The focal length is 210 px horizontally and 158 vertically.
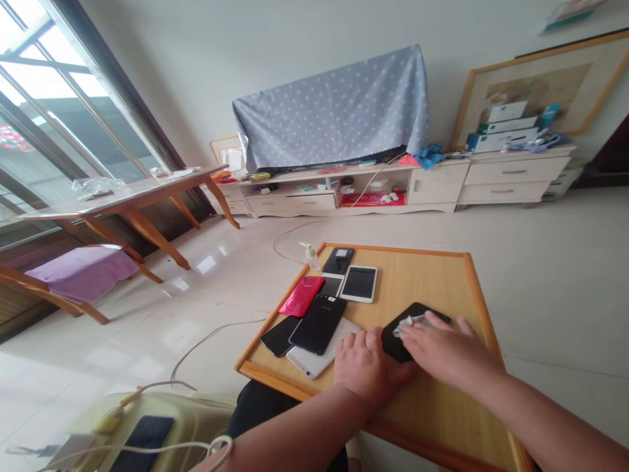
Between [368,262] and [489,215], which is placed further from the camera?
[489,215]

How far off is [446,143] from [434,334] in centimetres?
201.5

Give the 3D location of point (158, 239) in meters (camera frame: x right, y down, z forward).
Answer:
(-1.153, 0.037, 1.448)

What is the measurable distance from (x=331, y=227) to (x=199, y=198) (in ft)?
5.937

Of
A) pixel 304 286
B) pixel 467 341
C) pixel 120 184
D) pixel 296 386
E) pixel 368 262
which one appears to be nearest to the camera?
pixel 467 341

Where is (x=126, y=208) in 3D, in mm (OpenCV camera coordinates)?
(-1078, -211, 1122)

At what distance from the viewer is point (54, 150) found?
1.447 m

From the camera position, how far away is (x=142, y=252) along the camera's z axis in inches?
83.84

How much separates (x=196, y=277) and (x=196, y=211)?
4.601 feet

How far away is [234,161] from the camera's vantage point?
4.548 m

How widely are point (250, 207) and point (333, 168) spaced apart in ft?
3.261

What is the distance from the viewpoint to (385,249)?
708mm

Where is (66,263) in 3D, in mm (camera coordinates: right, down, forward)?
(-1565, 227, 1186)

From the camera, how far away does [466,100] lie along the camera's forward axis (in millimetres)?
1534

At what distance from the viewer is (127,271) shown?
1258 mm

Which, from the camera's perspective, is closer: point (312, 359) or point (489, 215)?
point (312, 359)

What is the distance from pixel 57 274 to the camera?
108.8 centimetres

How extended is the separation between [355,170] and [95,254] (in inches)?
79.70

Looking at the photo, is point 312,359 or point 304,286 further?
point 304,286

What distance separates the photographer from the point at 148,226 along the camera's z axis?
1342 mm

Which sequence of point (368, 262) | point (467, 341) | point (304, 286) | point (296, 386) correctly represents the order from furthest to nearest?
point (368, 262) → point (304, 286) → point (296, 386) → point (467, 341)

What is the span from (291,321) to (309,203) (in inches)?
61.50

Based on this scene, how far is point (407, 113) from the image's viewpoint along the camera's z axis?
4.750ft
